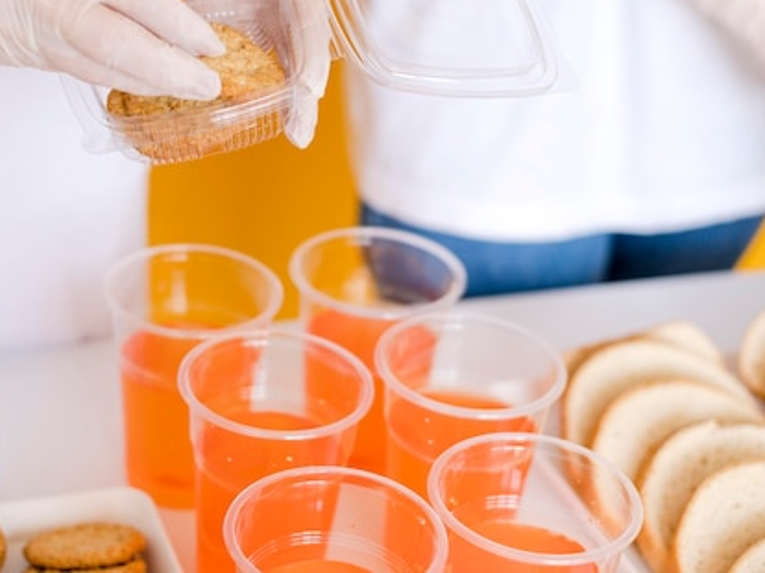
Estimate the distance between the camera and pixel (x=174, y=104). Report lengths in centimetres. Return JSON.

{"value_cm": 90.8}

Who's farther from the camera here, the round cookie at (x=207, y=117) or pixel (x=497, y=248)? Return JSON.

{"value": "pixel (x=497, y=248)"}

Give me the range from the camera to the slice of bread at (x=629, y=376). Report lengths in centimetres. Return JSON.

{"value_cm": 104.5}

What's the depth to the clear plastic cup at (x=165, y=337)? Report lengths in centimetres. Return JSON.

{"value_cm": 94.5}

Please determine how far apart the clear plastic cup at (x=165, y=337) and the round cookie at (x=207, y=117) are. Report lengths in centimetres. Return JSON.

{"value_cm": 11.1}

Estimate the distance between the camera and pixel (x=93, y=52). Report lengths in centimetres. Return JSON.

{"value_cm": 88.8}

I need the actual distance from the slice of bread at (x=629, y=376) to pixel (x=174, y=104), not the on-screen one. Report lengths in centimetres. Return JSON.

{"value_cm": 29.7}

Give me the depth of pixel (x=727, y=394). Report lengths in centimetres. Return JSON.

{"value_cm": 102.7}

